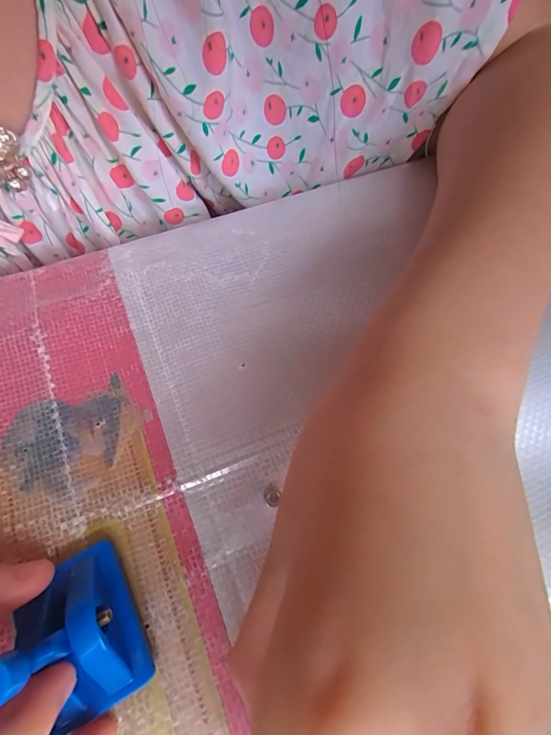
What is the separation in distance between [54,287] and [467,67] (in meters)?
0.223

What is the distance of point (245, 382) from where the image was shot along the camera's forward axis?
0.153m

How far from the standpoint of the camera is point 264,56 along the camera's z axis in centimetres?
18.7

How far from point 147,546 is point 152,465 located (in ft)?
0.092

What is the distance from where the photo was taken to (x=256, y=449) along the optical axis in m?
0.143

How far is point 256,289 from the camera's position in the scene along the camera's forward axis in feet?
0.572

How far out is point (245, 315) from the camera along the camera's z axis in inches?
6.58

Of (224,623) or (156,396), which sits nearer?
(224,623)

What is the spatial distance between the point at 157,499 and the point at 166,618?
0.038 metres

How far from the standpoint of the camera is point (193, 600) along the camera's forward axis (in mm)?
125

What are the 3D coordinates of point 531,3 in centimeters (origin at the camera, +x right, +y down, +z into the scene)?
(11.6, -16.5, 16.6)

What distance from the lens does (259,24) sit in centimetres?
17.6

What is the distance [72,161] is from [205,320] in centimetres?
10.5

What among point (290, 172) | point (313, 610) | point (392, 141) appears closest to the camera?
point (313, 610)

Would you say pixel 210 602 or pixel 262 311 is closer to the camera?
pixel 210 602

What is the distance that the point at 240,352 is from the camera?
157 millimetres

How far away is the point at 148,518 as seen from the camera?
0.134m

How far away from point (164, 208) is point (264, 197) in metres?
0.064

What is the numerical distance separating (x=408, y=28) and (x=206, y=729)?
28.4 cm

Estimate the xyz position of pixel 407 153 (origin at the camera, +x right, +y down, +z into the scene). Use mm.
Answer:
(79, -128, 219)

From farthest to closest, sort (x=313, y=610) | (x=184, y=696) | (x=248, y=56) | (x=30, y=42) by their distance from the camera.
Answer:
(x=248, y=56), (x=30, y=42), (x=184, y=696), (x=313, y=610)

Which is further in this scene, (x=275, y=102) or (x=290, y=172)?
(x=290, y=172)

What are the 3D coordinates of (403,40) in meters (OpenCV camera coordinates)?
(0.060, -0.154, 0.171)
